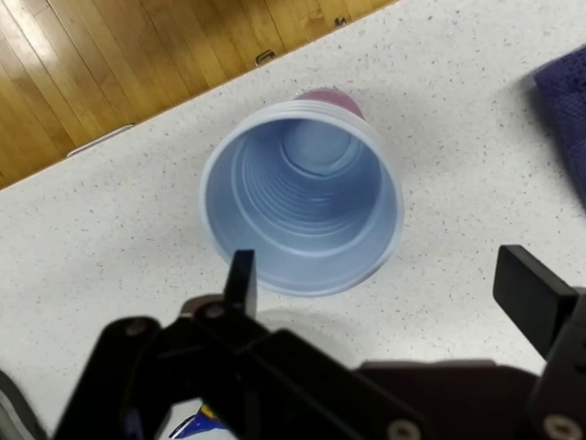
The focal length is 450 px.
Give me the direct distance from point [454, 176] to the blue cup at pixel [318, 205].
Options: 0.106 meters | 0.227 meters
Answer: 0.106 meters
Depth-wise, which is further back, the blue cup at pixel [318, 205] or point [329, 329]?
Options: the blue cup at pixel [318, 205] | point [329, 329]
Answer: point [329, 329]
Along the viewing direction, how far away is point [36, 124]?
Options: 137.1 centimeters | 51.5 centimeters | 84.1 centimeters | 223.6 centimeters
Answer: 137.1 centimeters
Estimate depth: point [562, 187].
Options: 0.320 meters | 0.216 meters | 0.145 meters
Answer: 0.320 meters
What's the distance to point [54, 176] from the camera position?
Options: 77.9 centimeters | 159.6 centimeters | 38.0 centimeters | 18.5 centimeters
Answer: 38.0 centimeters
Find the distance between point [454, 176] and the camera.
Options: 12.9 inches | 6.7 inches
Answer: 12.9 inches
